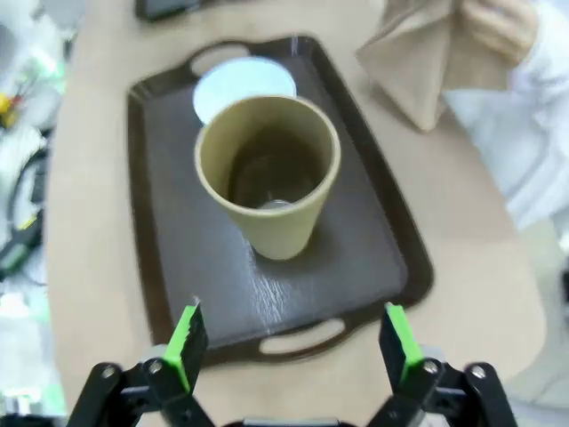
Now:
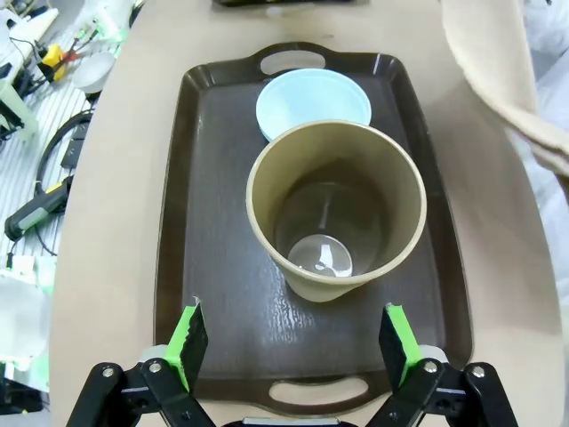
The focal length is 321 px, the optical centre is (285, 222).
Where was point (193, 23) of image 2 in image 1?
[125, 44]
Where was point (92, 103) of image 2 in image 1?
[48, 138]
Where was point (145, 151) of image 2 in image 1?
[105, 167]
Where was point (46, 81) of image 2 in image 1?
[1, 129]
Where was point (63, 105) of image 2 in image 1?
[21, 146]
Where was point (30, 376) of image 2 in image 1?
[44, 406]
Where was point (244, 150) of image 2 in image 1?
[192, 145]
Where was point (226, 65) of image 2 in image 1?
[161, 75]
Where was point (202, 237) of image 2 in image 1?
[171, 228]
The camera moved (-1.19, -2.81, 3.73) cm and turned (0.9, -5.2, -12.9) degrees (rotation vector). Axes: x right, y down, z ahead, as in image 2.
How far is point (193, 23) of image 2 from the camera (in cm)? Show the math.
In image 1: (125, 44)
Lens distortion: too large to triangulate
Depth by eye: about 46.7 cm
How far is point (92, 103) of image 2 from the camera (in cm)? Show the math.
In image 1: (48, 138)
Lens distortion: too large to triangulate
Depth by eye: about 60.2 cm
